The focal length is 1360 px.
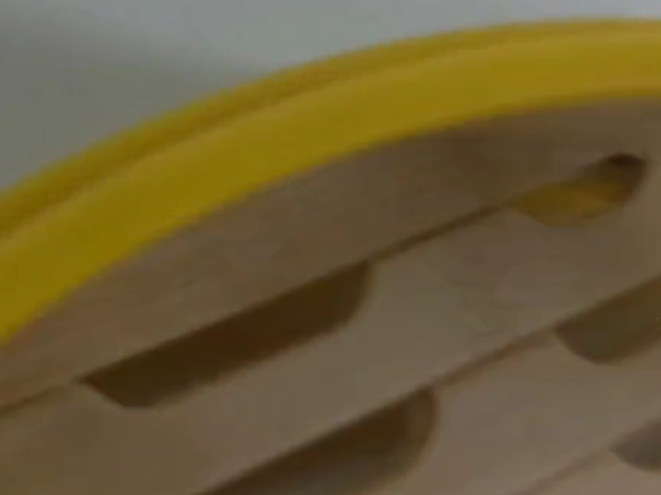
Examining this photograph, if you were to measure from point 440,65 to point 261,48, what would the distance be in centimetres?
6.8

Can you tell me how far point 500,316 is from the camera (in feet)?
0.448

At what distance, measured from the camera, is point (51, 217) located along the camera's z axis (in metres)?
0.093

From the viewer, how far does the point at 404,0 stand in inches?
7.15

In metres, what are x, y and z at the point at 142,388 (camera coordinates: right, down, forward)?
(-0.017, 0.013, 0.121)

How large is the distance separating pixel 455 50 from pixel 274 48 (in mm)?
68

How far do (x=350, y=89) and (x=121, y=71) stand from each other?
0.221ft

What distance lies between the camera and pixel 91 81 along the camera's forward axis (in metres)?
0.163

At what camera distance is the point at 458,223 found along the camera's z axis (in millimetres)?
135

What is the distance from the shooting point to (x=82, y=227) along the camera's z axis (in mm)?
93

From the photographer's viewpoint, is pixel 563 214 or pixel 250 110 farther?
pixel 563 214

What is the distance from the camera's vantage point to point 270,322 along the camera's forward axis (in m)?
0.127

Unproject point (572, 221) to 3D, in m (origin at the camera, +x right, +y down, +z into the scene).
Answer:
(0.025, -0.003, 0.141)

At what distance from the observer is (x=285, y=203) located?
12.5 centimetres

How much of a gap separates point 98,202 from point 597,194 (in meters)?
0.065

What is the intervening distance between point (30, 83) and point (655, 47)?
77 millimetres

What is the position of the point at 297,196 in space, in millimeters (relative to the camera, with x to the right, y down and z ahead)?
(-3, -5, 126)

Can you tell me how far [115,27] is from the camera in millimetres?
165
